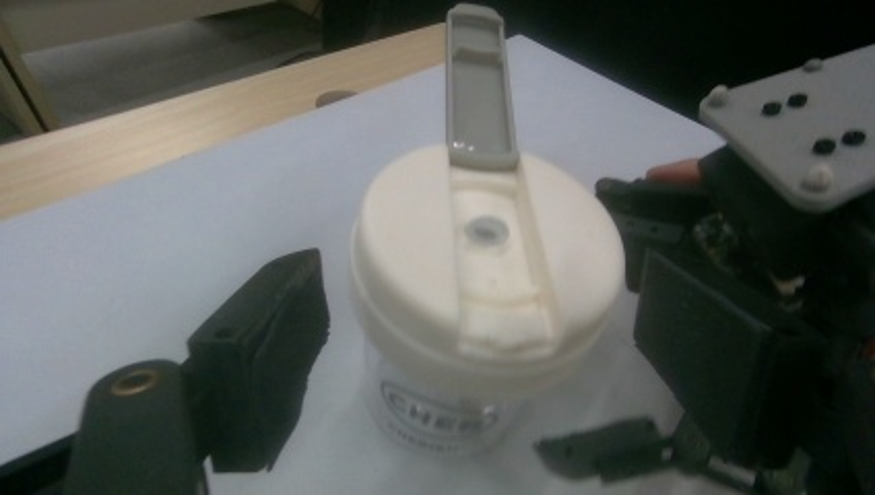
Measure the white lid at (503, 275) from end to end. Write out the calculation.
Actual size ≈ 7.3 cm
Opposite edges: (351, 261), (618, 287)
Size in pixels = √((618 - 351)² + (287 - 261)²) = 268 px
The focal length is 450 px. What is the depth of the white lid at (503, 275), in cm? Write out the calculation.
Depth = focal length × actual size / size in pixels = 450 × 7.3 / 268 = 12.3 cm
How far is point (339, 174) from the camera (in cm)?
31.4
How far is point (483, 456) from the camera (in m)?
0.202
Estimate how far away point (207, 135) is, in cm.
35.7
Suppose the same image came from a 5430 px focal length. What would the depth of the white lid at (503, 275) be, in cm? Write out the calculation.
Depth = focal length × actual size / size in pixels = 5430 × 7.3 / 268 = 147.9 cm
